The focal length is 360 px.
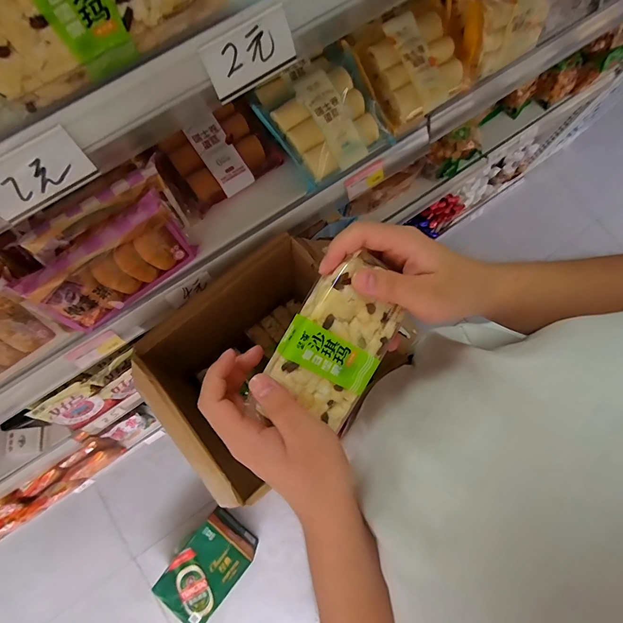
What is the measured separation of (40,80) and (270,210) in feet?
1.107

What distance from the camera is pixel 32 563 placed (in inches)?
50.58

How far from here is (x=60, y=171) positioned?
0.247m

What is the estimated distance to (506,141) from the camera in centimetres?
104.0

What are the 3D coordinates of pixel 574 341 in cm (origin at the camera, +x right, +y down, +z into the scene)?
(18.5, 2.1, 25.6)

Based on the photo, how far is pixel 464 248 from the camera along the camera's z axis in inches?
64.33

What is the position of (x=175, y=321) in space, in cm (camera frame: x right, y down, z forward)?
(-18.5, 1.3, 49.5)

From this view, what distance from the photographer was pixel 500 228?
1636 mm

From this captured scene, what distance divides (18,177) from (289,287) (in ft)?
1.596

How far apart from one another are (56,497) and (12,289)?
1059mm

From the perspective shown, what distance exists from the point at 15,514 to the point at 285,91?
139.4 centimetres

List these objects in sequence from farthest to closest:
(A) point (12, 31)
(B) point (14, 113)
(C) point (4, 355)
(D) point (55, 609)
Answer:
(D) point (55, 609) > (C) point (4, 355) > (B) point (14, 113) > (A) point (12, 31)

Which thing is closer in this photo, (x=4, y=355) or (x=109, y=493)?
(x=4, y=355)

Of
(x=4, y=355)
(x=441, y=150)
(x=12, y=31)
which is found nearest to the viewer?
(x=12, y=31)

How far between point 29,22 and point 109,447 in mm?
1300

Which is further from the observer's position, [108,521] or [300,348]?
[108,521]

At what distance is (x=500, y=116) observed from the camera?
0.990 m

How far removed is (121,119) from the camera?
25.3cm

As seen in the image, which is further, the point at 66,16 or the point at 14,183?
the point at 14,183

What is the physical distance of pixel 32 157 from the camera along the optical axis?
9.22 inches

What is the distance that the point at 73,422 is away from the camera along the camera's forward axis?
794mm

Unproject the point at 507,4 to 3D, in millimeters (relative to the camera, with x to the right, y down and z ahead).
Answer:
(265, -415, 492)

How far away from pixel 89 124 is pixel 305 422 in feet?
0.825
